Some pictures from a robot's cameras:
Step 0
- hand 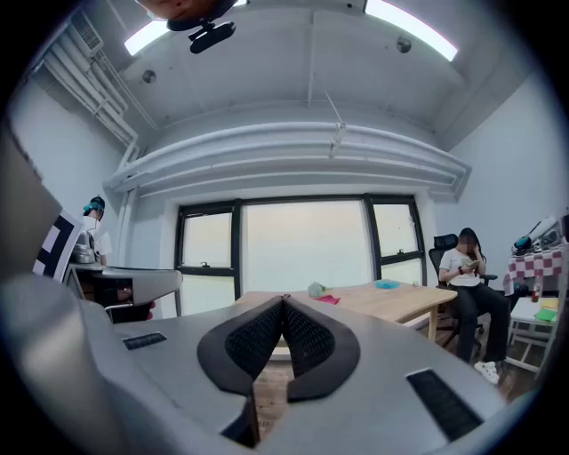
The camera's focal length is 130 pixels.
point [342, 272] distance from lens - 1.45 meters.
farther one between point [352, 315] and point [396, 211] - Point [396, 211].
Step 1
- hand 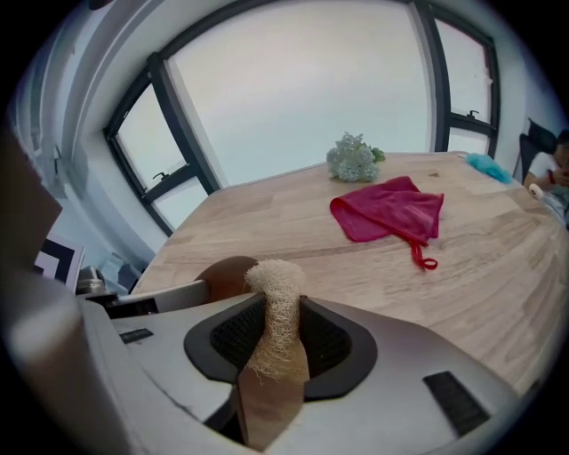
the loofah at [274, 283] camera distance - 0.10 meters.
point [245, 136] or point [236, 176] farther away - Point [236, 176].
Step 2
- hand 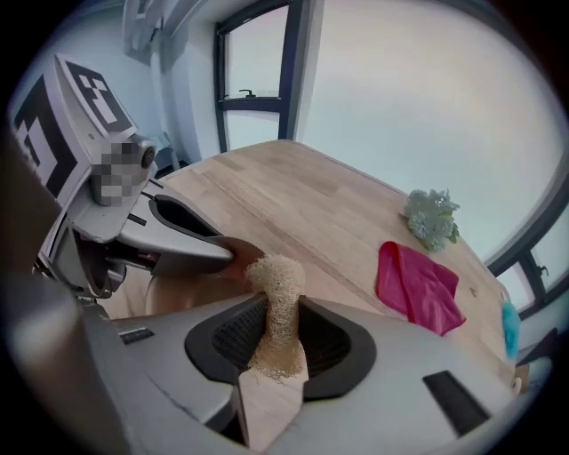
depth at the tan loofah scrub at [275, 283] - 0.10 meters.
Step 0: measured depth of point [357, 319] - 0.07 meters.
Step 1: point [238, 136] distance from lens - 0.70 meters.
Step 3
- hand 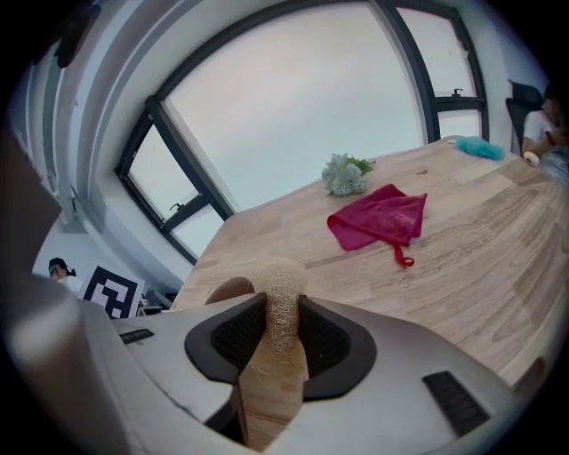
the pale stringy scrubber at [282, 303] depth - 0.10 meters.
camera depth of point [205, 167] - 0.85 meters.
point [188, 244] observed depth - 1.30 meters.
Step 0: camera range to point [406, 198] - 1.58 meters.
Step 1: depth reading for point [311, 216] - 0.24 meters.
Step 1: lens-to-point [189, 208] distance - 1.02 meters.
